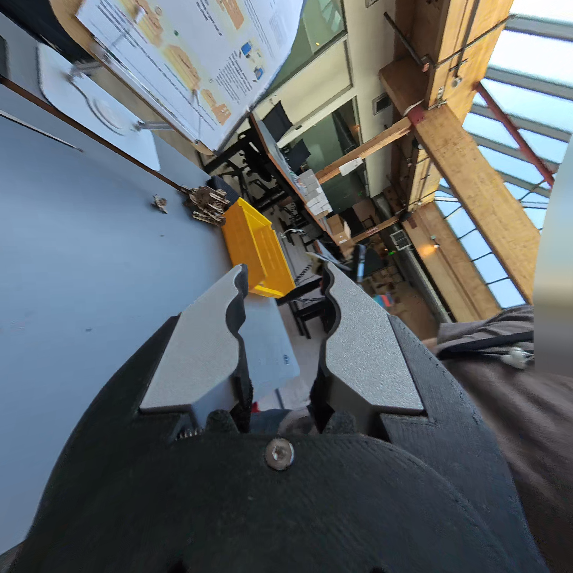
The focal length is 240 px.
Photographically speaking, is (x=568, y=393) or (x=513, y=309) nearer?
(x=568, y=393)

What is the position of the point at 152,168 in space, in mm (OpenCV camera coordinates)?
(-328, -290, 590)

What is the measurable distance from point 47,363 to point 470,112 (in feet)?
22.59

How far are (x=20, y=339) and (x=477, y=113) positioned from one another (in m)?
6.84

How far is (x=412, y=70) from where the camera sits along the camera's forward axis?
437.3 centimetres

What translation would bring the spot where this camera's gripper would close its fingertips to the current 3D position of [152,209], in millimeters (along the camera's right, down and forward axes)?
(-297, -156, 381)

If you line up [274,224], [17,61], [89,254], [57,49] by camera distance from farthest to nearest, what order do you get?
[274,224] > [57,49] > [17,61] > [89,254]

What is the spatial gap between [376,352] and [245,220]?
70.1 centimetres

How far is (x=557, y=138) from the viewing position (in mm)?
4144

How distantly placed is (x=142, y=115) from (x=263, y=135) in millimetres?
1057

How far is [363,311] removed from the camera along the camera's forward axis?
95 mm

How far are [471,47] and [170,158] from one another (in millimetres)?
4907

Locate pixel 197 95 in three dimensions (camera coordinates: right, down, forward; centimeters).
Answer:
(-18.3, -39.2, 49.4)

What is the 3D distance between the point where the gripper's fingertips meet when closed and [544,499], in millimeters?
288

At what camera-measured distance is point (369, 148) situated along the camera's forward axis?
179.18 inches

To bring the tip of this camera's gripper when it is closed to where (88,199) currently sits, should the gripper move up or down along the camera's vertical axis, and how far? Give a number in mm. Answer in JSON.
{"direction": "up", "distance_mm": 132}

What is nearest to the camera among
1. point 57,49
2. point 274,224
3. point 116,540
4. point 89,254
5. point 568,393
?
point 116,540

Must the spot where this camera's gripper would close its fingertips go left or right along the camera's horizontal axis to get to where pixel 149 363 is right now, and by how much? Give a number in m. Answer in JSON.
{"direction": "left", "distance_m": 0.042}

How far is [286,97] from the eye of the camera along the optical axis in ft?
14.81

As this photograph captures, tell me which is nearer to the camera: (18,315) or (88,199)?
(18,315)

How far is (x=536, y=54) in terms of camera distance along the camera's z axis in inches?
136.43

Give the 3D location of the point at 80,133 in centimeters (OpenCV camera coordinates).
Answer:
(-38.2, -28.3, 44.6)

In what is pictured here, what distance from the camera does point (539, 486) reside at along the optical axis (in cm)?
20.4

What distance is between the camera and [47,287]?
0.30 meters

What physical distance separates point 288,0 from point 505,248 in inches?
177.80

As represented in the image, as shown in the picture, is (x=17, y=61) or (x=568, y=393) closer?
(x=568, y=393)

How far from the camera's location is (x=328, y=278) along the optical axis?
11.8 centimetres
